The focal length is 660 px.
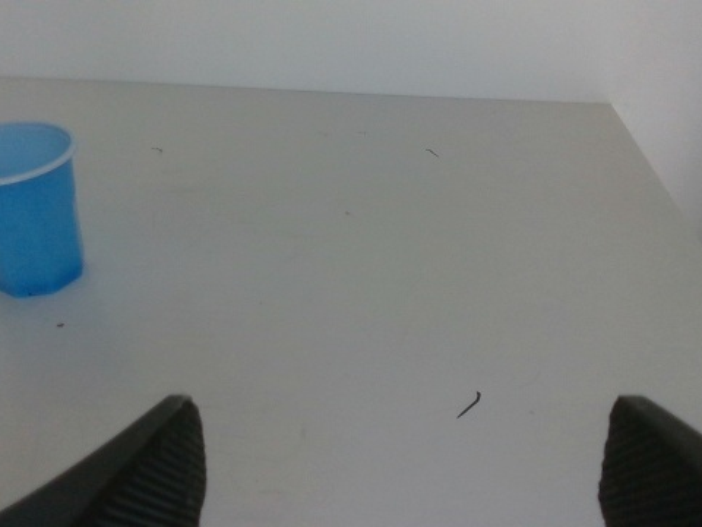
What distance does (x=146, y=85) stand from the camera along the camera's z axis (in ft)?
2.037

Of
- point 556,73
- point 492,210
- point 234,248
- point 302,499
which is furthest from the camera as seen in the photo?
point 556,73

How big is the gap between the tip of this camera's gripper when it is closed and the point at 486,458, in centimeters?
18.3

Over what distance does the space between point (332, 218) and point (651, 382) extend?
0.216 metres

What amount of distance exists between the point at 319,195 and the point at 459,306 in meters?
0.144

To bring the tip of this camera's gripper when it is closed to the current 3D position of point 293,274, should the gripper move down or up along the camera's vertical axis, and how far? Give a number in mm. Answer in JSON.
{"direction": "up", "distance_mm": 25}

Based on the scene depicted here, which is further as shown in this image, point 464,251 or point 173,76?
point 173,76

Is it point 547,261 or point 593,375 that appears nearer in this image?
point 593,375

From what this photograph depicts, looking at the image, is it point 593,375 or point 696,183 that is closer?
point 593,375

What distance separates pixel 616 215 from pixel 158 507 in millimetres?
424

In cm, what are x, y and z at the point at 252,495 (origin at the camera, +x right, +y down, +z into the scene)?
(-4.0, 9.4, 27.1)

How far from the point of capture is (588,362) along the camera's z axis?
33.8 cm

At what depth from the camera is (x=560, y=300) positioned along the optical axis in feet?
1.237

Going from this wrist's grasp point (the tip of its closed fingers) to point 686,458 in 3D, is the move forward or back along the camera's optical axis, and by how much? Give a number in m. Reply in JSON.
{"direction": "back", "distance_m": 0.029}

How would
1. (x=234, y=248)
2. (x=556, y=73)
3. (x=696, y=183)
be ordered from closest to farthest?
(x=234, y=248) < (x=556, y=73) < (x=696, y=183)

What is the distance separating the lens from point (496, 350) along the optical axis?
1.122 ft

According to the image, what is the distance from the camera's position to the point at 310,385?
319 millimetres

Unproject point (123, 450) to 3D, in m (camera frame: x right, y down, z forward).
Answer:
(-0.031, 0.026, 0.093)

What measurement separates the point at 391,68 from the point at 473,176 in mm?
172

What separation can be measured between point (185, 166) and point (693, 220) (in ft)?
1.739

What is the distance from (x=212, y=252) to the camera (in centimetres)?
40.1

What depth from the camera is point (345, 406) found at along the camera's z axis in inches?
12.20

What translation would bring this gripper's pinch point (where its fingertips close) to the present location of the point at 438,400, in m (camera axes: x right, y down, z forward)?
(0.031, 0.034, 0.196)

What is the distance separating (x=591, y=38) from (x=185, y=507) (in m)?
0.591

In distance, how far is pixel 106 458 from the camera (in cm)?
9.1

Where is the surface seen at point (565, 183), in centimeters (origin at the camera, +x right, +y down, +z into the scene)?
(16.0, -6.0, 49.1)

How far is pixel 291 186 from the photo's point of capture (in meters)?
0.472
